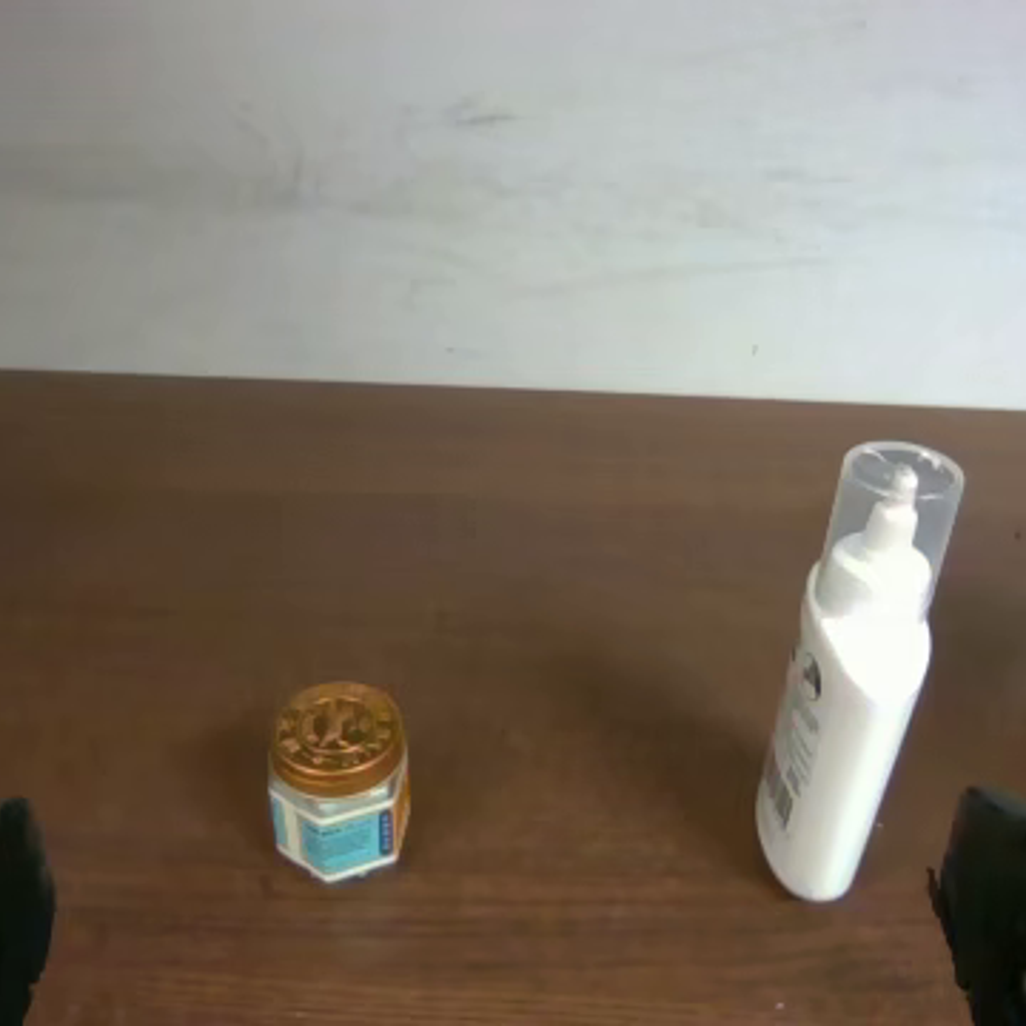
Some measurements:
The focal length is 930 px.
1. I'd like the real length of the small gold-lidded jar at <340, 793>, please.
It's 0.060 m long.
